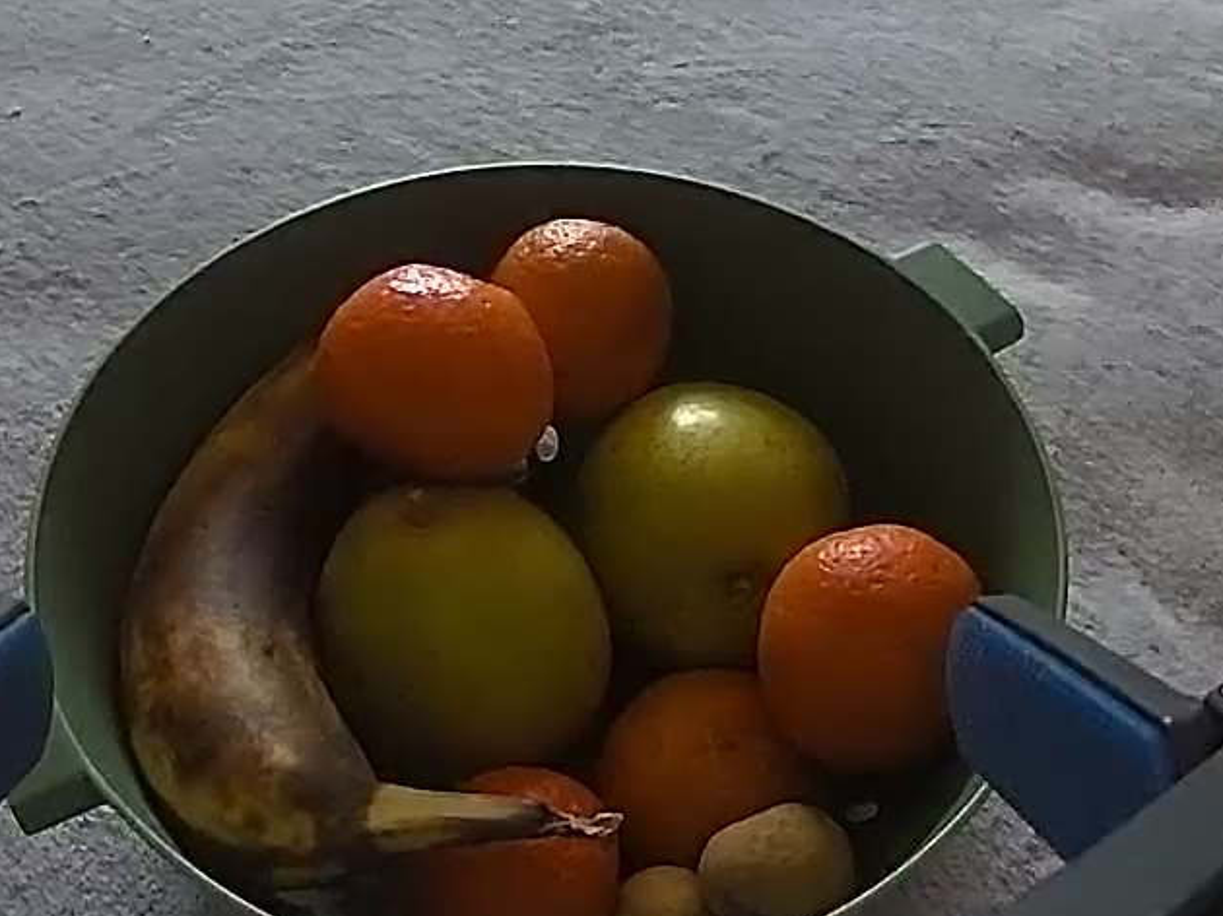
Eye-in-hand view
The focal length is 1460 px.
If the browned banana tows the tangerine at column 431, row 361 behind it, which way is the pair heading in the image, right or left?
Left.
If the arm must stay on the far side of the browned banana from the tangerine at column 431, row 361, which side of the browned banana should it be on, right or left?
Left.
